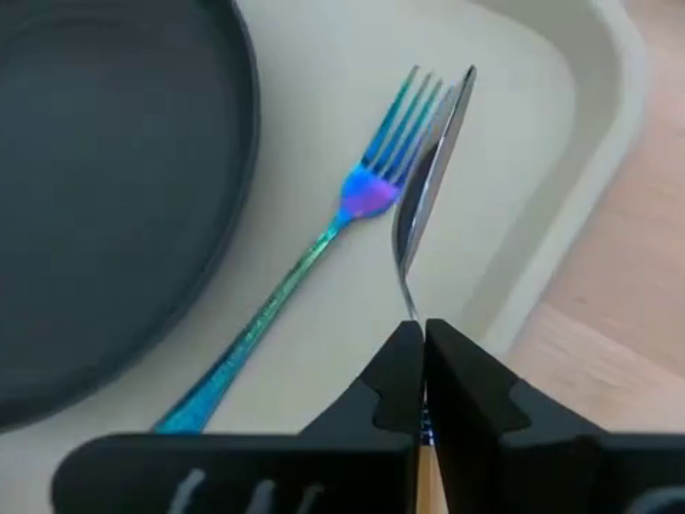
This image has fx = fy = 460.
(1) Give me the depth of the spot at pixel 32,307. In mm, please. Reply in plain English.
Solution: Looking through the camera, the spot at pixel 32,307 is about 227 millimeters away.
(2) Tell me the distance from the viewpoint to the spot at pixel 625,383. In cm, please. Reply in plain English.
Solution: The distance between the lens and the spot at pixel 625,383 is 16.7 centimeters.
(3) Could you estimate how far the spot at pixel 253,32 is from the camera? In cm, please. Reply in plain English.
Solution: In this image, the depth of the spot at pixel 253,32 is roughly 23.9 centimeters.
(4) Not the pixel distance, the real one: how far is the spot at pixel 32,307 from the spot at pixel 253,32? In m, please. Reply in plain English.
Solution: The vector from the spot at pixel 32,307 to the spot at pixel 253,32 has a length of 0.173 meters.
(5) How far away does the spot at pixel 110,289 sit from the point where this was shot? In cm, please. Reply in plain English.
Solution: From the viewpoint of this photo, the spot at pixel 110,289 is 22.2 centimeters away.
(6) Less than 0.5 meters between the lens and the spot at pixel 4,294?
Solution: yes
